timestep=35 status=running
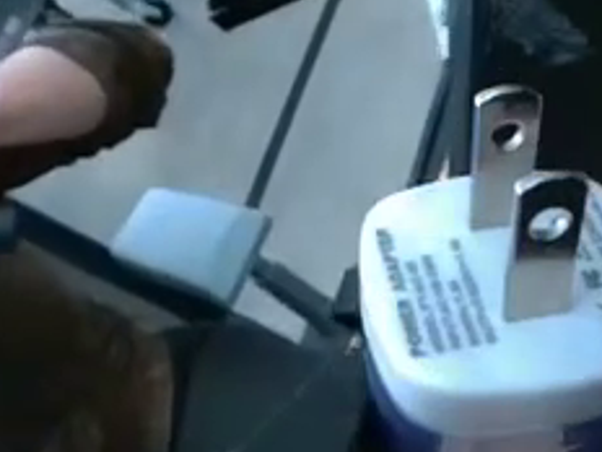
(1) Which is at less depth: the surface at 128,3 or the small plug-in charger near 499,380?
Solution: The small plug-in charger near 499,380
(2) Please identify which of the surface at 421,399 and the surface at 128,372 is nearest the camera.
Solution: The surface at 421,399
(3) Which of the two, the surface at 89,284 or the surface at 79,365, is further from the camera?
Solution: The surface at 89,284
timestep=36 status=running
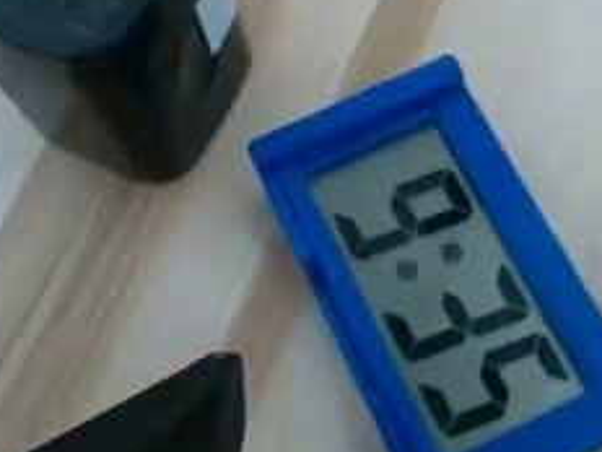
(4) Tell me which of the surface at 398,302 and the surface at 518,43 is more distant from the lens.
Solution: The surface at 518,43
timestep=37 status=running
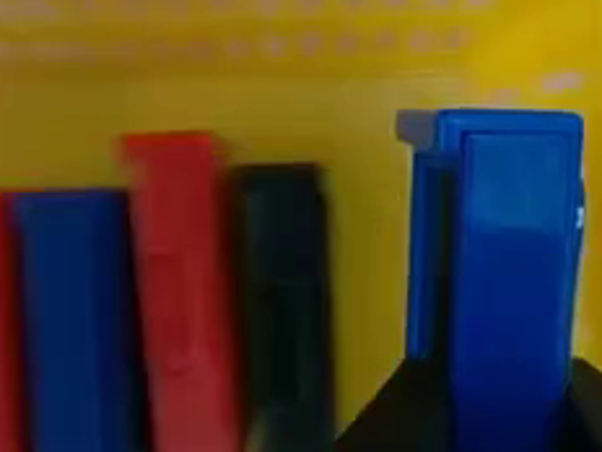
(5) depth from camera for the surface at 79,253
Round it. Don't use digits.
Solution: Fifteen centimetres
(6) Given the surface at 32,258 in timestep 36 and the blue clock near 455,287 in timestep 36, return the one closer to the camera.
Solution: The blue clock near 455,287 in timestep 36
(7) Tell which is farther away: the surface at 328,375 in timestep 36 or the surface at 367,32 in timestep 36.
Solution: The surface at 367,32 in timestep 36
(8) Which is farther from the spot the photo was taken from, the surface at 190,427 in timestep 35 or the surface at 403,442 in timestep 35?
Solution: The surface at 190,427 in timestep 35
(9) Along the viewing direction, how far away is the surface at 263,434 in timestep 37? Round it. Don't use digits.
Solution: Fifteen centimetres
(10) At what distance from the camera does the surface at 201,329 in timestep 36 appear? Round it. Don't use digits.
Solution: Fourteen centimetres
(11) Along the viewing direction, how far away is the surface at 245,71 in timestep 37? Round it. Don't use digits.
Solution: Eighteen centimetres
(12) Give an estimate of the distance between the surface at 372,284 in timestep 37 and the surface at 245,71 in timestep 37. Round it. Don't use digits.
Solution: Five centimetres
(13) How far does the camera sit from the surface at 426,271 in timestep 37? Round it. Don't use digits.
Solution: Ten centimetres
